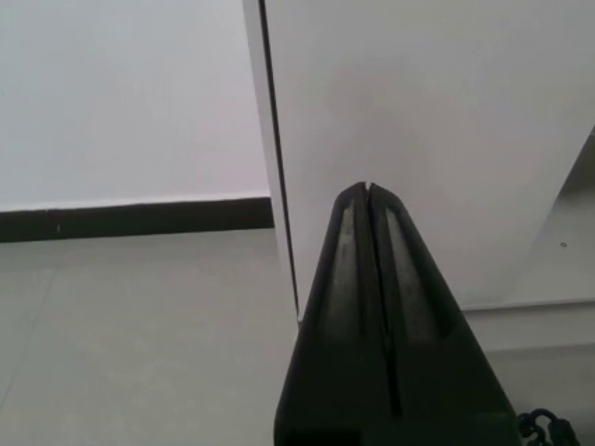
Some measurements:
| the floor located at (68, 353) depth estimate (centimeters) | 59.0 |
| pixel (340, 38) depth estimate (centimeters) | 23.6 |
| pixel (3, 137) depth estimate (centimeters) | 56.9 |
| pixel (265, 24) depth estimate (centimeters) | 22.9 |
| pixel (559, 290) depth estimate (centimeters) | 46.9 |
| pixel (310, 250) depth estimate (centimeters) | 36.6 |
